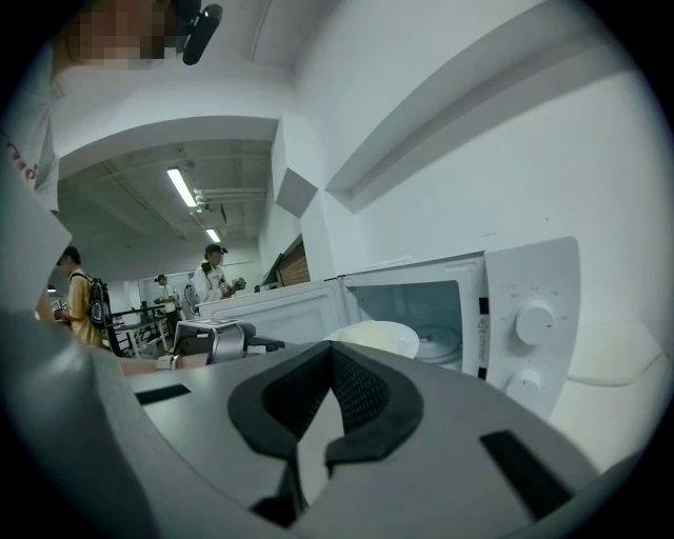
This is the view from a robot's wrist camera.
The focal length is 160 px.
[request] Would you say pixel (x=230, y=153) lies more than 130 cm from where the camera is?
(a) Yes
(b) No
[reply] (a) Yes
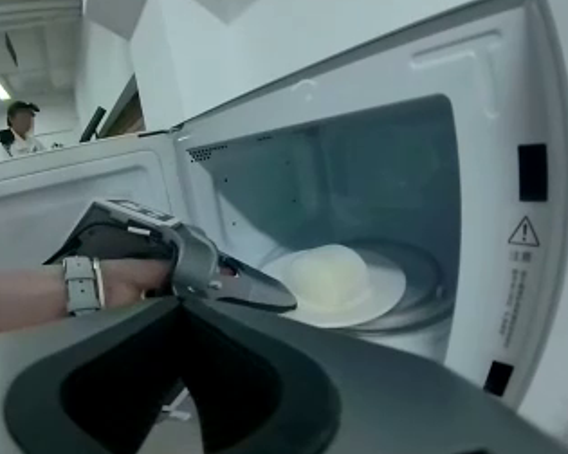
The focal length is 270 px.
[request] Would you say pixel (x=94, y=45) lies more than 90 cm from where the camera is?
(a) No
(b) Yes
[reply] (b) Yes
